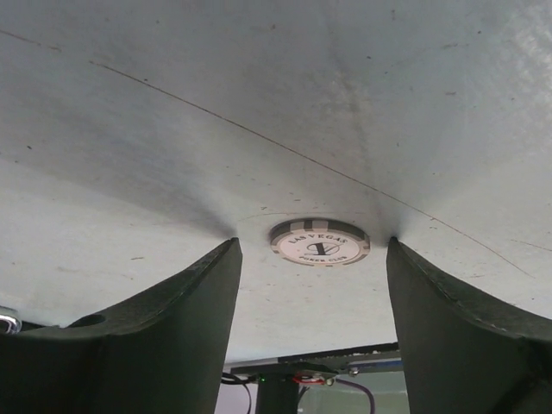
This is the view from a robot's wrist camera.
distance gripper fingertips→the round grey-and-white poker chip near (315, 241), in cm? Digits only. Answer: 0.7
